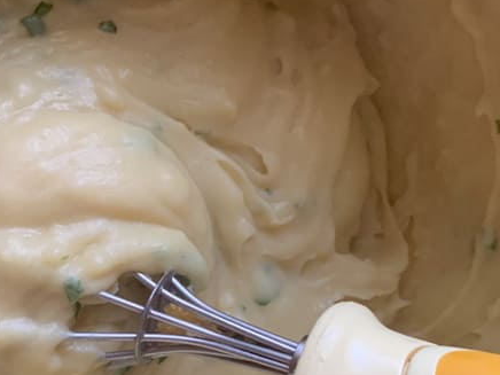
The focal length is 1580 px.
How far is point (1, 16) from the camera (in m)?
0.353
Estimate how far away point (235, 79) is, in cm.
36.8
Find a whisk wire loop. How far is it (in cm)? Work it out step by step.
Position in the image: (189, 330)
Edges: (72, 333), (299, 351)
Size in the image = sqrt((299 - 72)^2 + (351 - 333)^2) = 228 px
Actual size ≈ 4.8 cm
Depth = focal length * actual size / size in the image = 1580 * 4.8 / 228 = 33.3 cm
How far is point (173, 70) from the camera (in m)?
0.363
